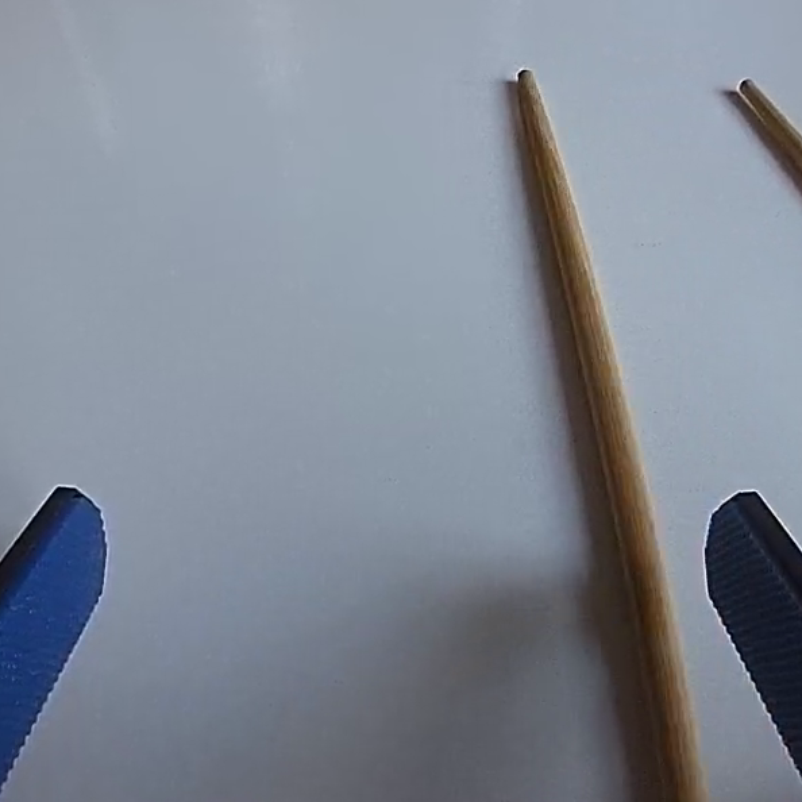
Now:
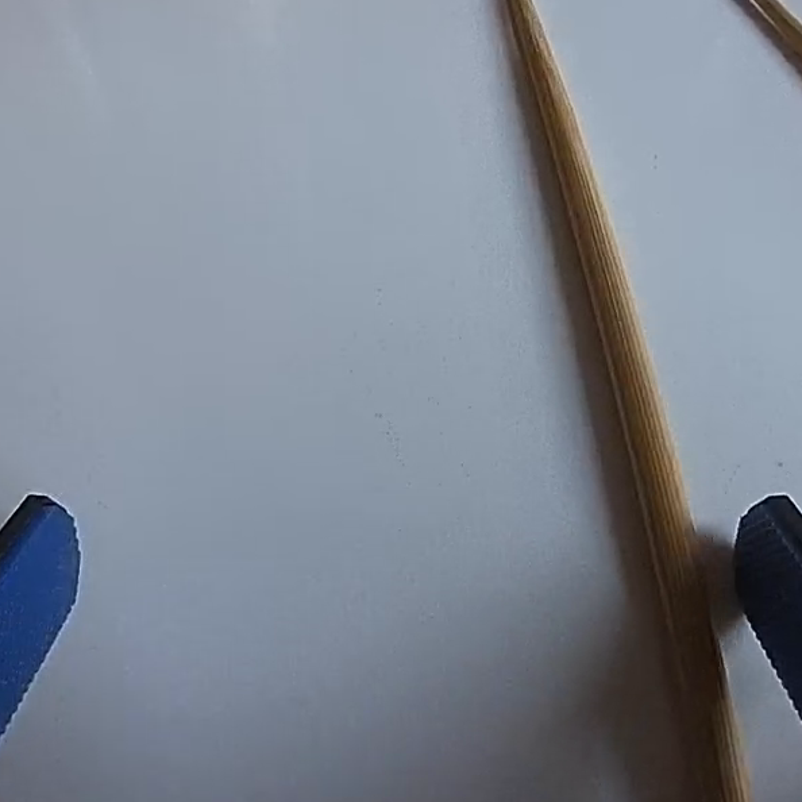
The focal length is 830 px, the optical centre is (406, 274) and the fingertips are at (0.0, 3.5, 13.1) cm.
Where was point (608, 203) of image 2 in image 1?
[600, 287]
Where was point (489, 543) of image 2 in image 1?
[482, 579]
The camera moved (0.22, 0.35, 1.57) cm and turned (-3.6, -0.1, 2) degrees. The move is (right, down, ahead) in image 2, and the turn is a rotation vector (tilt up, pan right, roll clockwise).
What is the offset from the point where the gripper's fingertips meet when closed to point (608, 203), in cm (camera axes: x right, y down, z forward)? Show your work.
Same point in image 1: (600, 287)
Lens distortion: small
Corrected for the turn = (600, 287) rotated by (3.6, 0.1, -2) degrees = (601, 228)
Parallax in y = 228 − 203 = 25 px
Pixels from centre = 228 − 274 = -46 px
Depth = (focal length × move down − pixels from centre × move ahead) ÷ parallax = (830 × 0.35 − (-46) × 1.57) ÷ 25 = (290.5 − (-72.22)) ÷ 25 = 362.72 ÷ 25 = 14.5 cm
Right of the camera = (x − centre x) × depth ÷ focal length = (608 − 406) × 14.5 ÷ 830 = 3.5 cm
Down from the camera = (y − centre y) × depth ÷ focal length = (203 − 274) × 14.5 ÷ 830 = -1.2 cm
Offset = (right, down, depth) − fingertips = (3.5, -1.2, 14.5) − (0.0, 3.5, 13.1) = (3.5, -4.7, 1.4) cm
Between the fingers? no
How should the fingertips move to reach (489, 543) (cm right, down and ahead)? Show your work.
Same point in image 1: (482, 579)
Lens distortion: too large to triangulate
Estimated depth ≈ 11.7 cm
Right of the camera = (x − centre x) × depth ÷ focal length = (489 − 406) × 11.7 ÷ 830 = 1.2 cm
Down from the camera = (y − centre y) × depth ÷ focal length = (543 − 274) × 11.7 ÷ 830 = 3.8 cm
Offset = (right, down, depth) − fingertips = (1.2, 3.8, 11.7) − (0.0, 3.5, 13.1) = (1.2, 0.3, -1.4) cm
Between the fingers? yes
